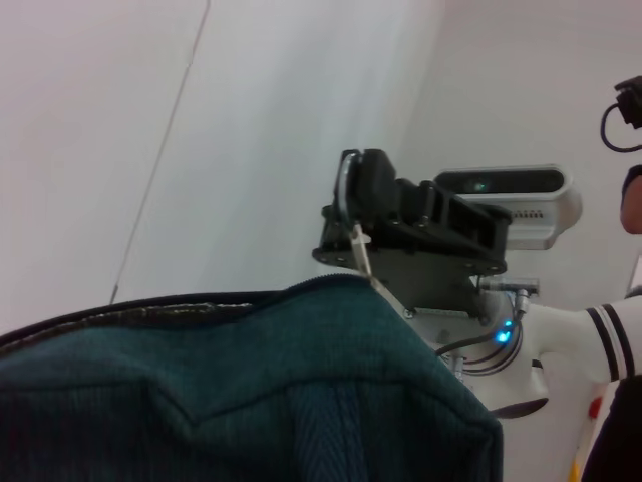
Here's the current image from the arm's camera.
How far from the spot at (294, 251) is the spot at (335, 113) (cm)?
~24.2 cm
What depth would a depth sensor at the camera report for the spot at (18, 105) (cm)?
~44.6 cm
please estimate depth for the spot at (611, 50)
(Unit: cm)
~140.9 cm
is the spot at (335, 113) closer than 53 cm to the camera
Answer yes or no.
no
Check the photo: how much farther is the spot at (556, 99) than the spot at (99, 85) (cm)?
~90.5 cm
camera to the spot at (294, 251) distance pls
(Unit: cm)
~104.8 cm
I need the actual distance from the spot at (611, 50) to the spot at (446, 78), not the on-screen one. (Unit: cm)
~36.8 cm
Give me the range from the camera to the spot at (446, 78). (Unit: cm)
~148.3 cm
